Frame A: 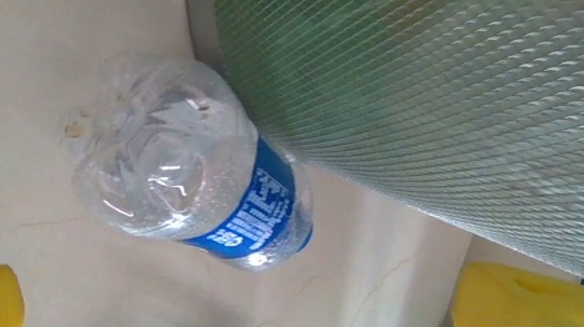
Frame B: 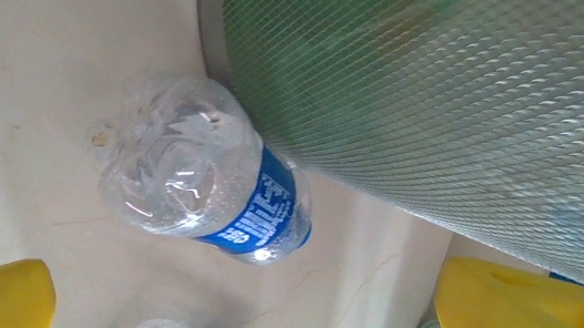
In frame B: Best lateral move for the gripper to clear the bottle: right.
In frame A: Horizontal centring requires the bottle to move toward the right.
